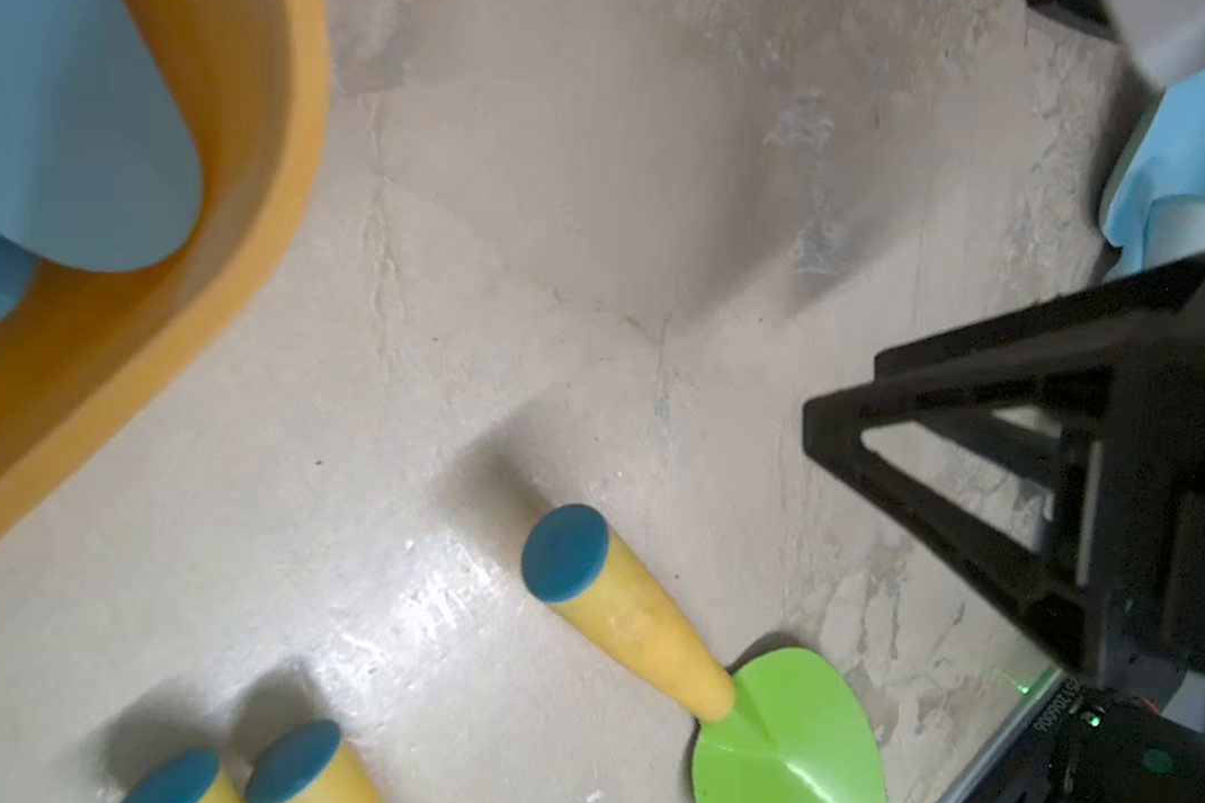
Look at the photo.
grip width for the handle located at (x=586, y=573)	0.9in
